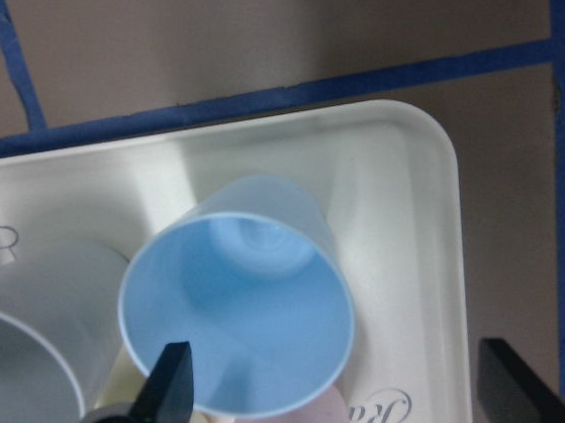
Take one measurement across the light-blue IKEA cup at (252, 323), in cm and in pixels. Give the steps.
Actual size ~ 7.3 cm
Edges: (183, 217), (304, 403)
Size in pixels = sqrt((304 - 183)**2 + (403 - 217)**2) = 222 px
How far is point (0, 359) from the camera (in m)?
0.200
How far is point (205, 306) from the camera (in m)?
0.196
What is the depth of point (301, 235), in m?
0.152
